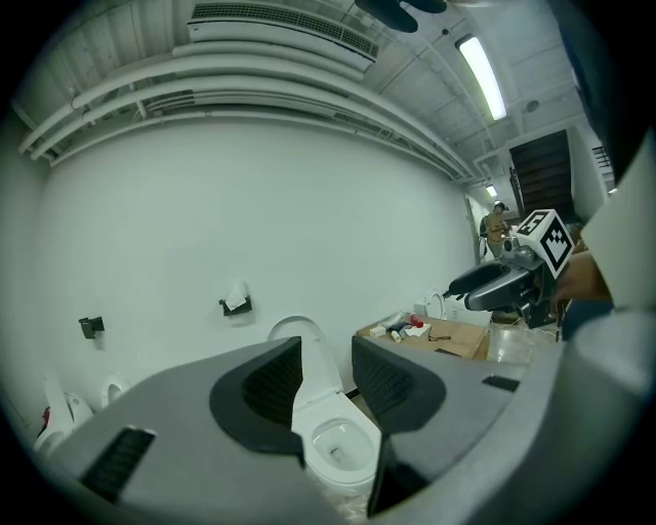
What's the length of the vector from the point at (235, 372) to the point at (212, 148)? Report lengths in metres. 1.404 m
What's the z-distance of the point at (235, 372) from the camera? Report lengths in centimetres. 6.1 cm
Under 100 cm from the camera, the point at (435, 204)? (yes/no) no
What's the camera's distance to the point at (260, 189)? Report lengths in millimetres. 961 mm
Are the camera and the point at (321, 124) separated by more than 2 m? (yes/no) no
